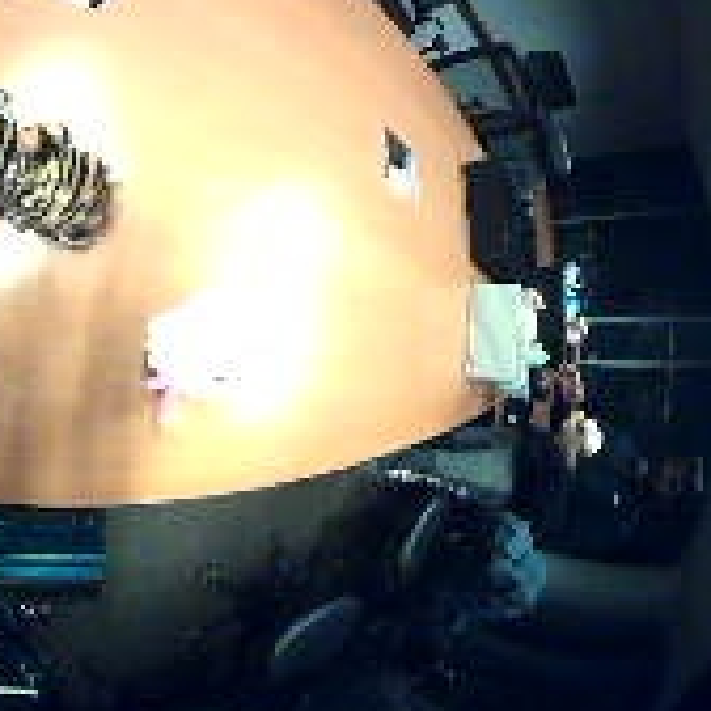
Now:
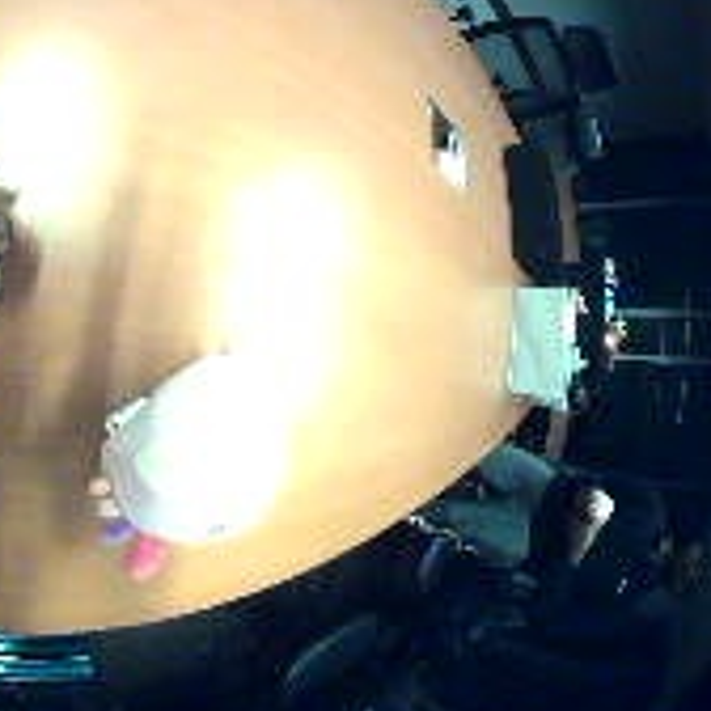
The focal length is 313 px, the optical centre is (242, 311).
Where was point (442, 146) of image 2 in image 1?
[396, 164]
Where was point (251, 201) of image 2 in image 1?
[245, 198]
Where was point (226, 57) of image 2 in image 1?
[231, 104]
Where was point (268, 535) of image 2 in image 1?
[255, 438]
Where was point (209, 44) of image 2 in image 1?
[220, 95]
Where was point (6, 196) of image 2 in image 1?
[116, 182]
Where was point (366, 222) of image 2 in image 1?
[325, 217]
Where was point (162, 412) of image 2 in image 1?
[194, 304]
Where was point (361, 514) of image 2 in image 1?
[330, 444]
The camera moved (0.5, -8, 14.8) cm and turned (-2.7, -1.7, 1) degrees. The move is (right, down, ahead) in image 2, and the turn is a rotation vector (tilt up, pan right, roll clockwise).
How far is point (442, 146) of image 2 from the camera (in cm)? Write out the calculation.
In image 1: (396, 164)
Lens distortion: too large to triangulate
Depth by eye ≈ 49.5 cm
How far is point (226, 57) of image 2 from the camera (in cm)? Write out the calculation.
In image 1: (231, 104)
Lens distortion: too large to triangulate
Depth by eye ≈ 25.1 cm
